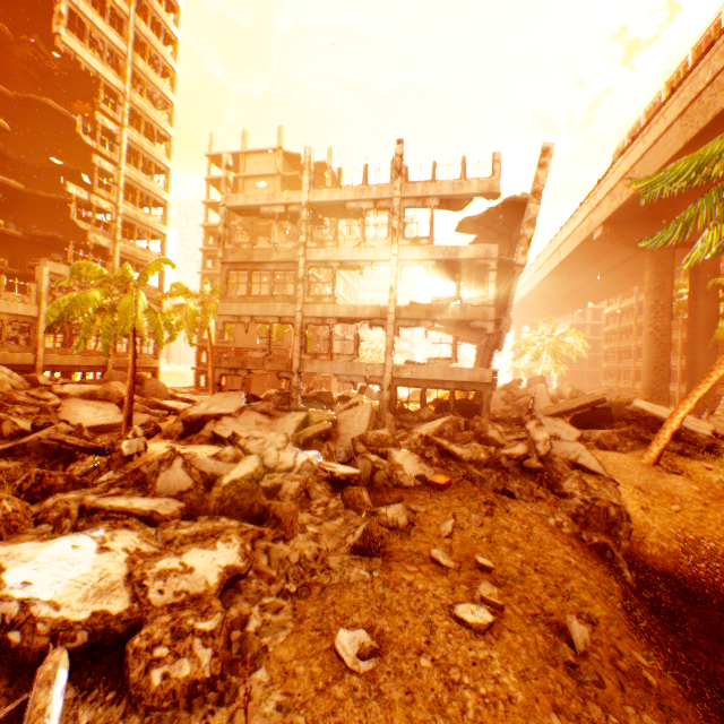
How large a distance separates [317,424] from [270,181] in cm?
4028

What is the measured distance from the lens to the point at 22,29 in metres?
26.5

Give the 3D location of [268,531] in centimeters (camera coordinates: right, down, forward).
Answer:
(-160, 289, 619)

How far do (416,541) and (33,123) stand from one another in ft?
132

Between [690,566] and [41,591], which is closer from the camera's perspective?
[41,591]

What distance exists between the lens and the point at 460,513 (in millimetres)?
8133

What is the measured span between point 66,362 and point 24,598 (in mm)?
26570

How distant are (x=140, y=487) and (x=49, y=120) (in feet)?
112

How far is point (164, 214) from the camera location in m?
32.7

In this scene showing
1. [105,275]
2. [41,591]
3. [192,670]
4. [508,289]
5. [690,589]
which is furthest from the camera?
[508,289]

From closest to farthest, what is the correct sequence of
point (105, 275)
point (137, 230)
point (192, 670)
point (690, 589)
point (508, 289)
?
point (192, 670) < point (690, 589) < point (105, 275) < point (508, 289) < point (137, 230)

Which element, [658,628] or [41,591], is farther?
[658,628]

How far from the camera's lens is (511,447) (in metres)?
10.7

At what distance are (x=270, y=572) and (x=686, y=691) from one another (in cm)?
623

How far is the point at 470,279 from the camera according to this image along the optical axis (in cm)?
2195

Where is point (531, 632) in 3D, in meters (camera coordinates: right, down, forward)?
(2.33, 3.74, 4.99)

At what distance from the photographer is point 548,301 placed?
56.7m

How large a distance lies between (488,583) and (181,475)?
19.7 feet

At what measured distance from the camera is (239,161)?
158 ft

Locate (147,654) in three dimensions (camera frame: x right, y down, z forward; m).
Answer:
(-2.23, 3.05, 3.77)

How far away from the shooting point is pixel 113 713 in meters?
3.56

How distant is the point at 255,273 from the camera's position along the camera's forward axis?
148ft

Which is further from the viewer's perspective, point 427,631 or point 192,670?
point 427,631
